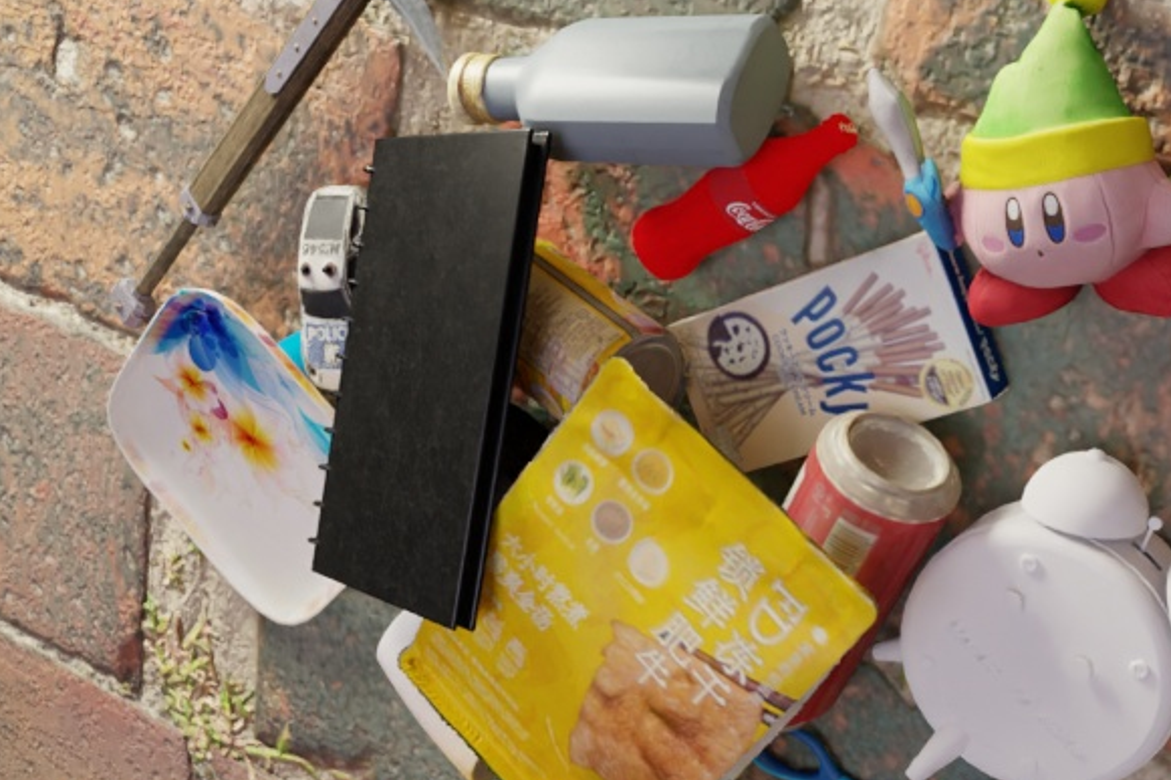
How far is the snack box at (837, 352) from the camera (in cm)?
86.3
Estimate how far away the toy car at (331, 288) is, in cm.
100.6
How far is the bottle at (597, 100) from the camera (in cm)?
86.5
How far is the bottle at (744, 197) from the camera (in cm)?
85.7
